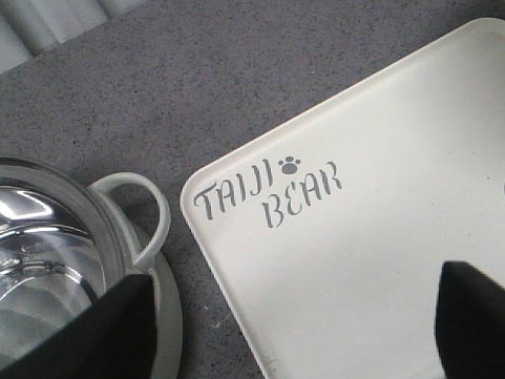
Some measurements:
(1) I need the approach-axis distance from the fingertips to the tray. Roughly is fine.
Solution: 14 inches
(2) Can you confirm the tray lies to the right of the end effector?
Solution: yes
